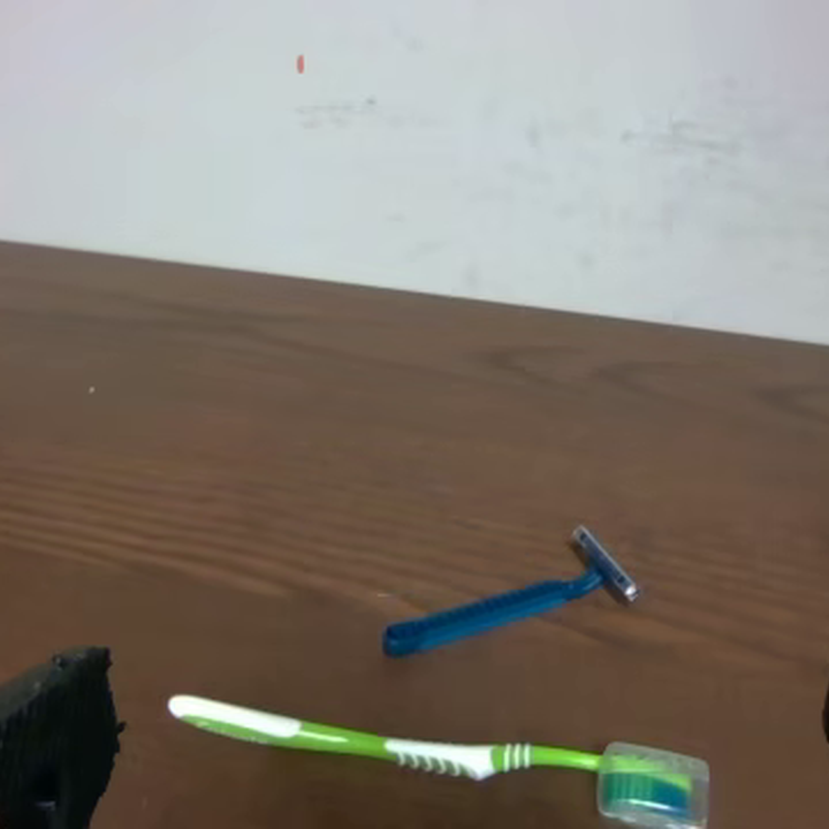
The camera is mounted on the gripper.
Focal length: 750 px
Question: Would a small rightward step of the gripper, as seen by the wrist camera, shrink its side-to-side gap to the green toothbrush at x=652, y=781?
[A] no [B] yes
Answer: B

Question: If things can only be pushed leftward in the camera's view, which of the green toothbrush at x=652, y=781 or the blue razor at x=417, y=634 should be pushed to widen the gap between them?
[A] the blue razor [B] the green toothbrush
Answer: A

Question: A curtain is lowered over the photo from its top edge. Which of the blue razor at x=417, y=634 or the green toothbrush at x=652, y=781 gets covered first?
[A] the blue razor [B] the green toothbrush
Answer: A

